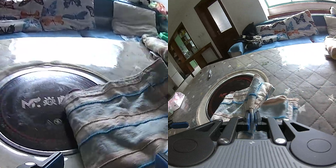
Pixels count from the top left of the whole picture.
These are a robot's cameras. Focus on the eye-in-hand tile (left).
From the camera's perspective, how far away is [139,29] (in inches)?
79.66

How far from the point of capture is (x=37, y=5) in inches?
67.41

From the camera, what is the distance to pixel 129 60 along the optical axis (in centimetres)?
54.0

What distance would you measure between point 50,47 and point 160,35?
1778 millimetres

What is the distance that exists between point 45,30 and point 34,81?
4.775ft

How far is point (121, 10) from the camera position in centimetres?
202.8

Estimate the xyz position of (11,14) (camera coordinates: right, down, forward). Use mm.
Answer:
(-731, -712, 1638)

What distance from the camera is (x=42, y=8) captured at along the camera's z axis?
68.39 inches

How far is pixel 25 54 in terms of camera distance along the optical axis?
1.583ft

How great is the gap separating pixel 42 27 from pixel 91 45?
1.264m

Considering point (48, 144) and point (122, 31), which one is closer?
point (48, 144)

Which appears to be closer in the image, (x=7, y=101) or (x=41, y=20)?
(x=7, y=101)

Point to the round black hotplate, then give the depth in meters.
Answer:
[27, 113], 0.299 meters

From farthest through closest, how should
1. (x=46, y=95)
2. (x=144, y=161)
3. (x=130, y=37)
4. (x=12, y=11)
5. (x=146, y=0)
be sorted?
(x=146, y=0), (x=130, y=37), (x=12, y=11), (x=46, y=95), (x=144, y=161)

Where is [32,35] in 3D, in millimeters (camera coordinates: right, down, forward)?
(-452, -431, 1531)

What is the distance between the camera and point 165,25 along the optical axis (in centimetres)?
220.3

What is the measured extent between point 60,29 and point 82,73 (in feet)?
4.754

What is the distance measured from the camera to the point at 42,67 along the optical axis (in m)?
0.434
